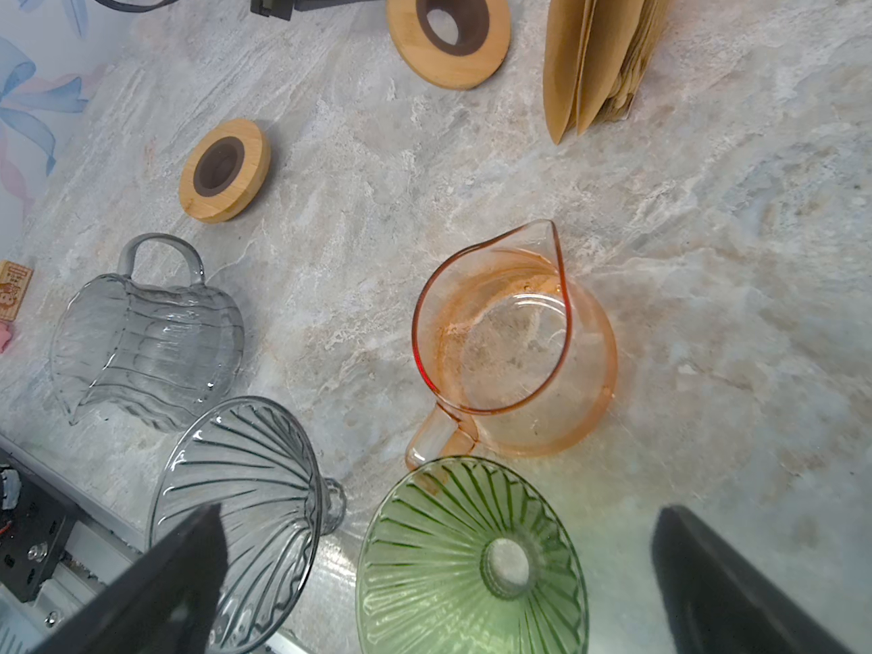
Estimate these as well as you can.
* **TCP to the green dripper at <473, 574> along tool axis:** 8.1 centimetres
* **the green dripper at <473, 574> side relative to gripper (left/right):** right
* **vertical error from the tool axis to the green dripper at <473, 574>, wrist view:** 14.9 centimetres down
